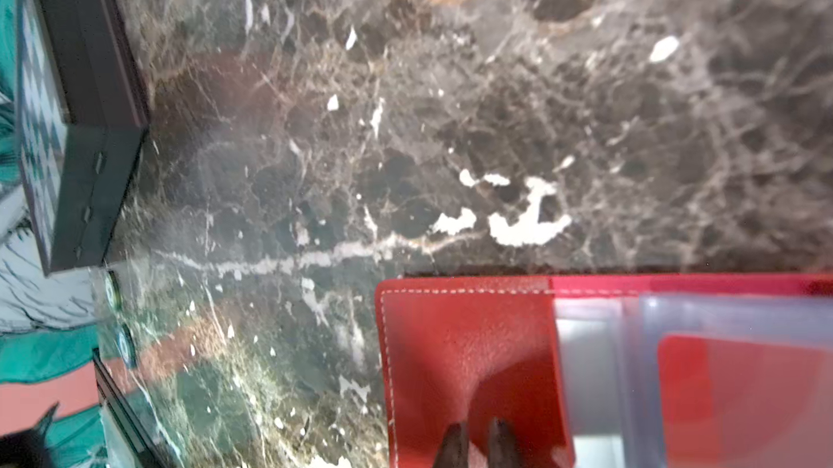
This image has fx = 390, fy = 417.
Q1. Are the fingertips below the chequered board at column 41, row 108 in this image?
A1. Yes.

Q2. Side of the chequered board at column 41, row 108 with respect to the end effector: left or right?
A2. left

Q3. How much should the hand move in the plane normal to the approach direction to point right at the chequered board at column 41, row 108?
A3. Go 289 mm left and 35 mm up.

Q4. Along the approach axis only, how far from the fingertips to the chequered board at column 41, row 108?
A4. Roughly 206 mm ahead of the tips.

